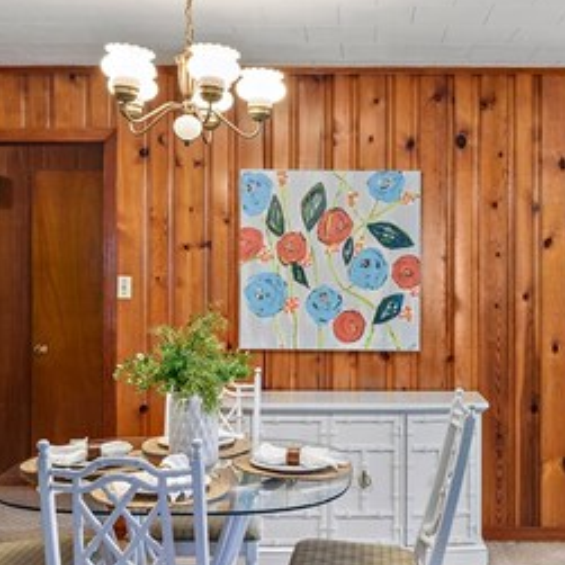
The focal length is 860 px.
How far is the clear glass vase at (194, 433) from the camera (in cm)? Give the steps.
Edges: (168, 395), (213, 468)
Real span: about 26.8 cm
Span in pixels = sqrt((213 - 168)^2 + (468 - 395)^2) = 86 px
Depth = focal length * real span / span in pixels = 860 * 26.8 / 86 = 268.0 cm
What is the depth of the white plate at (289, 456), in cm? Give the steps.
Edges: (249, 456), (341, 462)
Real span: about 28.9 cm
Span in pixels = sqrt((341 - 249)^2 + (462 - 456)^2) = 92 px
Depth = focal length * real span / span in pixels = 860 * 28.9 / 92 = 270.2 cm
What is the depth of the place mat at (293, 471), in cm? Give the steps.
Edges: (236, 464), (350, 470)
Real span: about 35.2 cm
Span in pixels = sqrt((350 - 236)^2 + (470 - 464)^2) = 114 px
Depth = focal length * real span / span in pixels = 860 * 35.2 / 114 = 265.5 cm
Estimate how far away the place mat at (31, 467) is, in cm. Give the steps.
Edges: (20, 477), (134, 448)
Real span: about 37.5 cm
Span in pixels = sqrt((134 - 20)^2 + (477 - 448)^2) = 118 px
Depth = focal length * real span / span in pixels = 860 * 37.5 / 118 = 273.3 cm
